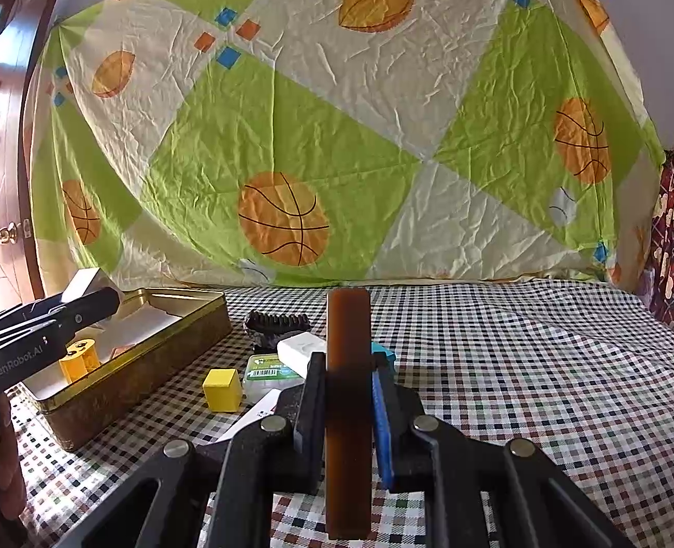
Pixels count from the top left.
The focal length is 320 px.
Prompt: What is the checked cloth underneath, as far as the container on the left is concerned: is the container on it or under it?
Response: The open metal container is on top of the checked cloth.

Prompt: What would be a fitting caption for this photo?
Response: A robot gripper works among small household objects in front of a sheet with a sports-ball pattern.

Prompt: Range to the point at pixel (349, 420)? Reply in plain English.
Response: It's roughly 99 mm from the lens.

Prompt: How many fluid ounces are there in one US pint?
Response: There are 16 US fluid ounces in one US pint.

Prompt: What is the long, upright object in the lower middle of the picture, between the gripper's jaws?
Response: A brown rectangular bar

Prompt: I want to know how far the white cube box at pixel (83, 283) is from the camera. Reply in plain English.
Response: Approximately 165 mm.

